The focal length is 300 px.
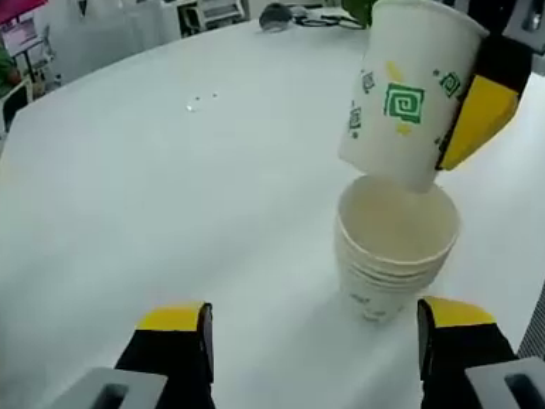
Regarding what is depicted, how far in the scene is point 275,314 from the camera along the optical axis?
24.2 cm

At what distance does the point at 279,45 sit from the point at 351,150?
2.467 ft

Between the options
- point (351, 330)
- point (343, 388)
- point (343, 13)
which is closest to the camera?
point (343, 388)

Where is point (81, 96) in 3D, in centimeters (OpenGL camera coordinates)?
(-53.9, 26.9, -66.5)

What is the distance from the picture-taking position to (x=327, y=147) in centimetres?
39.7

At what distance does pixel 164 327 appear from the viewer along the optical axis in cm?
9.0

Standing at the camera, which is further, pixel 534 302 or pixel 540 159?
pixel 540 159

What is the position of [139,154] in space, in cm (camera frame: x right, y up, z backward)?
(-20.8, 7.0, -42.8)

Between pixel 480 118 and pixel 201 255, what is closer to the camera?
pixel 480 118

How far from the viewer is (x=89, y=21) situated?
744 millimetres

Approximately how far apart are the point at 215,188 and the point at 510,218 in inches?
14.07

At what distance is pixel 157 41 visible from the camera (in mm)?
920

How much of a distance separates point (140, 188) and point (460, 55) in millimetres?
377

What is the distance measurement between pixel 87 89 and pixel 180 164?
1.895 ft

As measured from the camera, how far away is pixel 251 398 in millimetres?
193

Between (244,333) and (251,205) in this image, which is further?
(251,205)

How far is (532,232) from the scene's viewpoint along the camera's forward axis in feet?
0.81

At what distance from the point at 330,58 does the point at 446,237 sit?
0.63m

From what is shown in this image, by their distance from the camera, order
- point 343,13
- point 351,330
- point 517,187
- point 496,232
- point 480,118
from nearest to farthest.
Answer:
1. point 480,118
2. point 351,330
3. point 496,232
4. point 517,187
5. point 343,13

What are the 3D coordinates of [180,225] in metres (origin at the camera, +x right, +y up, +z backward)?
(-0.102, -0.025, -0.323)

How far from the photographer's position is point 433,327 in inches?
3.24

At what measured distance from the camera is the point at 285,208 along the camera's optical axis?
326 millimetres

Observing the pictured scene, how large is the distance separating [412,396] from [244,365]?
0.13 meters
